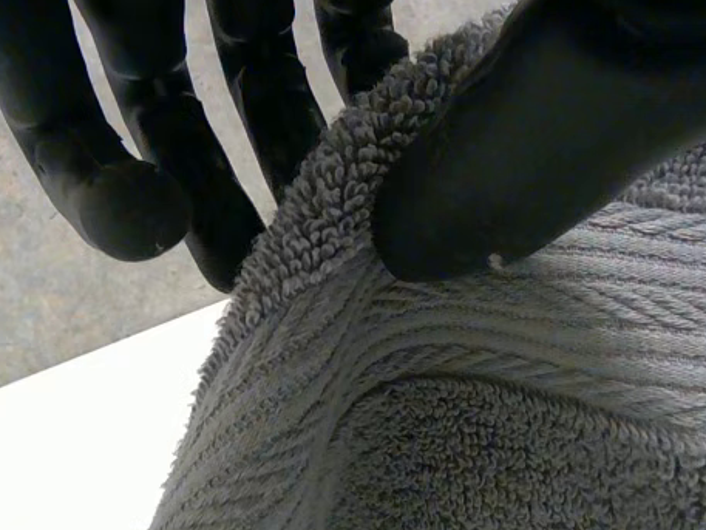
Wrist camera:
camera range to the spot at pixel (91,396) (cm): 51.8
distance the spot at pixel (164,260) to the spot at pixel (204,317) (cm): 8.2
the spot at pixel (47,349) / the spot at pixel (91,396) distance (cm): 16.4
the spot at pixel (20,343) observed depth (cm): 63.2
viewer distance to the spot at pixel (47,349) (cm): 64.2
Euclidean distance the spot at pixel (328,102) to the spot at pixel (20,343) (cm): 43.4
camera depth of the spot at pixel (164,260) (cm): 67.2
